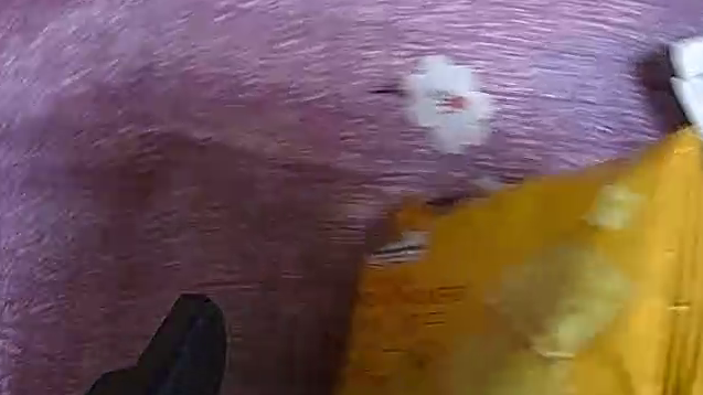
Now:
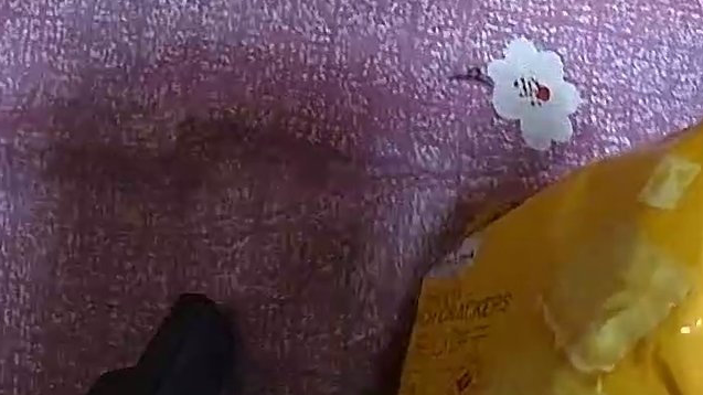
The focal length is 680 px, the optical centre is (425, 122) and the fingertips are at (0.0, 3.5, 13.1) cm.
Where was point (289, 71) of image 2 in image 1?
[229, 91]
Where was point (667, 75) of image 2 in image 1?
[574, 81]
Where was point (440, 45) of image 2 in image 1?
[362, 64]
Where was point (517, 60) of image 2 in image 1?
[432, 74]
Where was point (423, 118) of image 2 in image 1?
[347, 128]
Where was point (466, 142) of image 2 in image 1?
[386, 148]
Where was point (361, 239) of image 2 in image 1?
[294, 231]
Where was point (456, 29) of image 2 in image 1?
[376, 49]
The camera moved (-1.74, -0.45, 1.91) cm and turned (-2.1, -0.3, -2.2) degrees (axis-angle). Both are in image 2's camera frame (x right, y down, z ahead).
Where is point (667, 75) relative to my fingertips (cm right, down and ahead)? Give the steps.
In image 1: (574, 81)
Lens distortion: too large to triangulate
Depth by eye ≈ 16.0 cm
Right of the camera ≈ 6.0 cm
Down from the camera ≈ -1.2 cm
From the fingertips = (right, down, depth) - fingertips = (6.0, -1.2, 16.0) - (0.0, 3.5, 13.1) = (6.0, -4.7, 2.9) cm
If I closed now, would that point be between the fingertips? no
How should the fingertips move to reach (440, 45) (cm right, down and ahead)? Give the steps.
In image 1: (362, 64)
Lens distortion: small
Without the rotation = (362, 64) rotated by (2.1, 0.3, 2.2) degrees = (368, 37)
Parallax in x = 368 - 440 = -72 px
Pixels from centre = 368 - 425 = -57 px
Depth = (focal length × move right - pixels from centre × move ahead) / parallax = (680 × (-1.74) - (-57) × 1.91) / (-72) = (-1183.2 - (-108.87)) / (-72) = -1074.33 / (-72) = 14.9 cm
Right of the camera = (x - centre x) × depth / focal length = (440 - 425) × 14.9 / 680 = 0.3 cm
Down from the camera = (y - centre y) × depth / focal length = (45 - 122) × 14.9 / 680 = -1.7 cm
From the fingertips = (right, down, depth) - fingertips = (0.3, -1.7, 14.9) - (0.0, 3.5, 13.1) = (0.3, -5.2, 1.8) cm
If I closed now, would that point be between the fingertips? no
